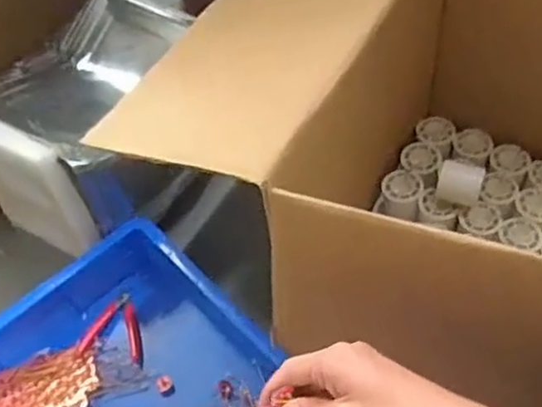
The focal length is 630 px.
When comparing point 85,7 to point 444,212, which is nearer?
point 444,212

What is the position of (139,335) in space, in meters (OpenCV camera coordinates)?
(-0.185, 0.188, 0.923)

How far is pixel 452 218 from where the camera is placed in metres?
0.80

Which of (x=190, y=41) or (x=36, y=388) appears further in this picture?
(x=36, y=388)

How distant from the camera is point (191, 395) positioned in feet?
2.88

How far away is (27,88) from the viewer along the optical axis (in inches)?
38.16

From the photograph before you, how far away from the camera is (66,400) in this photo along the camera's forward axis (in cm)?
86.5

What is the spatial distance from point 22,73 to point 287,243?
0.65 metres

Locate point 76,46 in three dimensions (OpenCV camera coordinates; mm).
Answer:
(-300, -246, 1037)

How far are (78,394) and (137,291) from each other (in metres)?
0.16

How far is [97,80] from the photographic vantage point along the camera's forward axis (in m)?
0.99

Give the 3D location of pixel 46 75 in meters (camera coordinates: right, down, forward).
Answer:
(-0.330, -0.191, 0.993)

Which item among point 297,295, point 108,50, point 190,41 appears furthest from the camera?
point 108,50

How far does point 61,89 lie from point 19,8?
5.32 inches

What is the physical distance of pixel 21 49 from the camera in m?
1.01

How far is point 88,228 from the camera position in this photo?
943 millimetres

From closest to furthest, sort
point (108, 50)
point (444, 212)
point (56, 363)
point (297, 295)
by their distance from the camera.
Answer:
1. point (297, 295)
2. point (444, 212)
3. point (56, 363)
4. point (108, 50)

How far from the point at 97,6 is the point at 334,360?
32.18 inches

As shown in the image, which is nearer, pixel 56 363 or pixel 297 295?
pixel 297 295

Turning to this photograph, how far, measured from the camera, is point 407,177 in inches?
33.32

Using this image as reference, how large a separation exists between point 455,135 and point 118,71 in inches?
20.22

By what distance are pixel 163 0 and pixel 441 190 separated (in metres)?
0.74

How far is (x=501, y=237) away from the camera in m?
0.77
